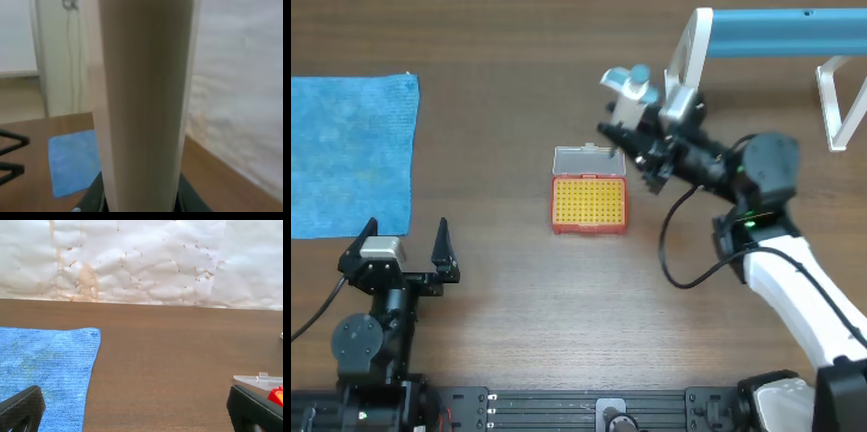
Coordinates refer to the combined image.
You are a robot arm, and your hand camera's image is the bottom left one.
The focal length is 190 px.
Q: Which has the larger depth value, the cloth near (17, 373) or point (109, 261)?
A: point (109, 261)
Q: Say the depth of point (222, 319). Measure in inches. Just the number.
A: 22.5
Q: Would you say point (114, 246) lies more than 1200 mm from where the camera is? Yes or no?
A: No.
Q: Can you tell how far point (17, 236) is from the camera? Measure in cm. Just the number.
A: 50.8
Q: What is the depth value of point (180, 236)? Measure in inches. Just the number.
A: 21.5
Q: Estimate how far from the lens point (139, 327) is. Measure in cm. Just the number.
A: 49.3
